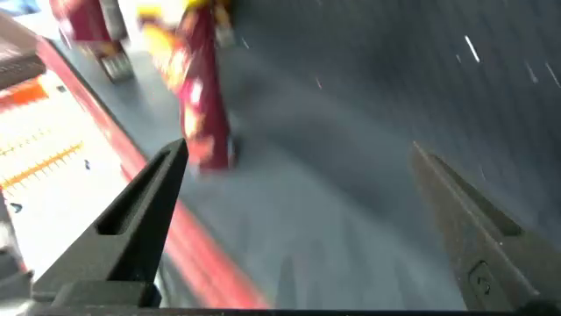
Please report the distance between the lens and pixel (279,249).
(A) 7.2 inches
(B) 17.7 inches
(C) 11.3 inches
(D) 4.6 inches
(C) 11.3 inches
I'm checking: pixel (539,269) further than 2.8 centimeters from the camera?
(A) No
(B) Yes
(B) Yes
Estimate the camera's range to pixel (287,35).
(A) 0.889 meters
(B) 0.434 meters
(B) 0.434 meters
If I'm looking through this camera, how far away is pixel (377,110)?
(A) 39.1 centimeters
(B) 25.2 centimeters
(A) 39.1 centimeters
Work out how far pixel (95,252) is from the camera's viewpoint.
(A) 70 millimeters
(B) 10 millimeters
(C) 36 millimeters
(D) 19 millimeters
(A) 70 millimeters
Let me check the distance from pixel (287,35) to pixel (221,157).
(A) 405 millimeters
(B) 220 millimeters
(B) 220 millimeters
